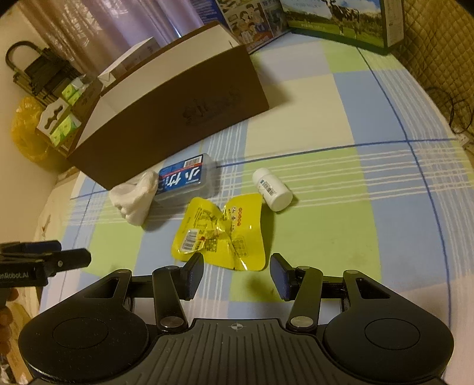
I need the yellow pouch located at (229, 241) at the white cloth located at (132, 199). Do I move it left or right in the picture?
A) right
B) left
B) left
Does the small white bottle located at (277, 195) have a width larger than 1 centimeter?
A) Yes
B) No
A) Yes
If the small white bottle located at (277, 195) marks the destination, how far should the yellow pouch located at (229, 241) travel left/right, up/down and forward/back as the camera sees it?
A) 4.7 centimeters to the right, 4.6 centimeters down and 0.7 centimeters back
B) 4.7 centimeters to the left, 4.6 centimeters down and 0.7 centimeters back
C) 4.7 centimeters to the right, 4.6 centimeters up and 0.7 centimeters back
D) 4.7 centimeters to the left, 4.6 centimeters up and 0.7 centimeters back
C) 4.7 centimeters to the right, 4.6 centimeters up and 0.7 centimeters back
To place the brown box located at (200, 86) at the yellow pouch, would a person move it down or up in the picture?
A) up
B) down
B) down
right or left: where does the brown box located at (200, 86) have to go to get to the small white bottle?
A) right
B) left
A) right
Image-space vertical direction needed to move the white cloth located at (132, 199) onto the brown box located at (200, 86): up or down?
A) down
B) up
B) up
